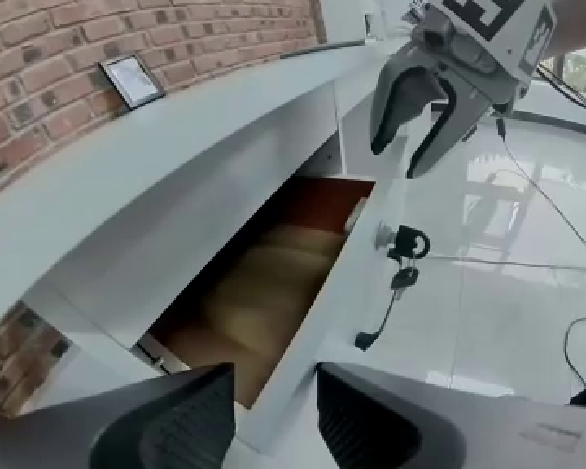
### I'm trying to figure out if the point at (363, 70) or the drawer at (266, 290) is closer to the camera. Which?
the drawer at (266, 290)

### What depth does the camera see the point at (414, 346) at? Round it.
26 in

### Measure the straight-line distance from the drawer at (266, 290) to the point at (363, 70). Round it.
16 in

